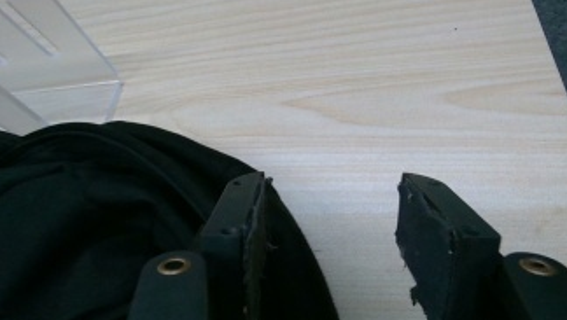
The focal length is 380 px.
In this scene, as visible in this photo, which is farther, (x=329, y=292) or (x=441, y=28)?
(x=441, y=28)

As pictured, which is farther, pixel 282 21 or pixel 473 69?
pixel 282 21

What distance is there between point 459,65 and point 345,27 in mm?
75

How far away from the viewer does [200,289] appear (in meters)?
0.06

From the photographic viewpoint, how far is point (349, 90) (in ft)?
0.71

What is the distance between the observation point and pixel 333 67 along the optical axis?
22.8 cm

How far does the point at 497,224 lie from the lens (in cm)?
15.7

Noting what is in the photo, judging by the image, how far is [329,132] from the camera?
0.664 ft

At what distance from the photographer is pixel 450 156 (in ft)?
0.59

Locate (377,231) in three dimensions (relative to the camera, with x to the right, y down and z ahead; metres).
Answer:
(0.042, 0.032, 0.168)

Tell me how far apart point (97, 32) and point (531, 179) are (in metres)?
0.31

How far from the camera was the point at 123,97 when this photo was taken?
0.26 m

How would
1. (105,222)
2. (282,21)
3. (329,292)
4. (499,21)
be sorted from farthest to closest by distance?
(282,21) > (499,21) > (105,222) > (329,292)

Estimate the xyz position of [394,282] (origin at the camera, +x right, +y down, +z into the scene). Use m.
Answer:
(0.046, 0.051, 0.154)

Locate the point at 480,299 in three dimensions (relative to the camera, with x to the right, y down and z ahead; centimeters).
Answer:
(3.7, 2.6, 6.9)

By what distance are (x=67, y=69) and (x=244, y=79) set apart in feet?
0.40

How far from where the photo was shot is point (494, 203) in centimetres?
16.2

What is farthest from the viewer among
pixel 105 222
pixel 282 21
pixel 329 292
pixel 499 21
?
pixel 282 21

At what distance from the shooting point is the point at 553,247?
14.7 centimetres

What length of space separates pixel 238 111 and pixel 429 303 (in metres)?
0.17

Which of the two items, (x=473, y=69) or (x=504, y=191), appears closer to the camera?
(x=504, y=191)

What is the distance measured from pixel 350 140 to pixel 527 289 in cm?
14.1

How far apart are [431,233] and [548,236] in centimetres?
10.7
